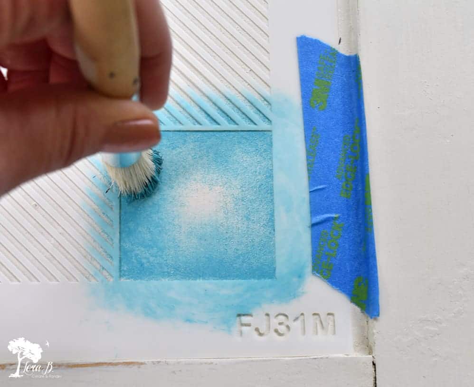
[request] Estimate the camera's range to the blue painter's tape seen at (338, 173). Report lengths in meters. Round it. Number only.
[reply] 0.21
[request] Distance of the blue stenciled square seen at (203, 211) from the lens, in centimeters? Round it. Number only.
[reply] 21
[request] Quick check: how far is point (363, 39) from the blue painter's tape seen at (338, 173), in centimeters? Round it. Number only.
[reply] 4
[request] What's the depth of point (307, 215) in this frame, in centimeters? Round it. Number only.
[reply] 21
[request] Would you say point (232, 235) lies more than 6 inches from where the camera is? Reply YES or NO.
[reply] YES.
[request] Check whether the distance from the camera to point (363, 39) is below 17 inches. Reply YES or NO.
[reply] YES.
